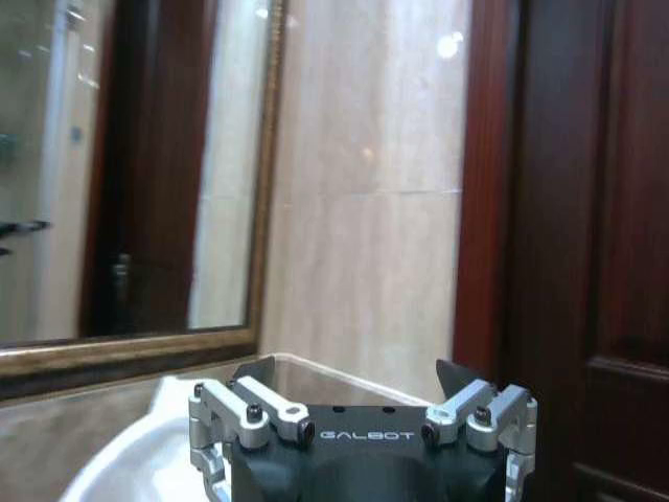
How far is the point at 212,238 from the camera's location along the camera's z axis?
98.3 cm

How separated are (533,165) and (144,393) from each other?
0.727 m

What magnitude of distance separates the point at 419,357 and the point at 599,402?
0.968ft

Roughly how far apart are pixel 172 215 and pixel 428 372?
36.27 inches

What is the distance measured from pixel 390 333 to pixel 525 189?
0.323 metres

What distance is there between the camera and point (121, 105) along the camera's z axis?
4.445 feet

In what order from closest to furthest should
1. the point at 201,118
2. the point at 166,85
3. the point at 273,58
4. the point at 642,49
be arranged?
the point at 642,49 < the point at 273,58 < the point at 201,118 < the point at 166,85

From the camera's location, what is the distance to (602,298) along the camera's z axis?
0.565m

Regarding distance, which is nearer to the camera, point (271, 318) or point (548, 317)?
point (548, 317)

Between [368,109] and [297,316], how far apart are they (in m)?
0.386

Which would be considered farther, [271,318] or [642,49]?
[271,318]

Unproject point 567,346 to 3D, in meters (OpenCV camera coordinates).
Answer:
(0.395, 0.118, 0.586)

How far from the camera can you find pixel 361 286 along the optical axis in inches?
28.24

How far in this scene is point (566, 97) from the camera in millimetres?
607

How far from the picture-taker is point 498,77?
576mm

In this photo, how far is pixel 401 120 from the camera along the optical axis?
702 millimetres

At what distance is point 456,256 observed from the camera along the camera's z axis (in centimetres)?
62.0

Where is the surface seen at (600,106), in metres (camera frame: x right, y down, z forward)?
(0.448, -0.192, 0.580)

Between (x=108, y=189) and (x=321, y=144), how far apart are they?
0.973 metres

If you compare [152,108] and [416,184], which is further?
[152,108]

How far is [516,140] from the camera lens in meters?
0.592

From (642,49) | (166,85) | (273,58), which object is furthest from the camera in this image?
(166,85)

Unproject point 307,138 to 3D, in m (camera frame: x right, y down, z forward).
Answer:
(-0.075, -0.212, 0.828)
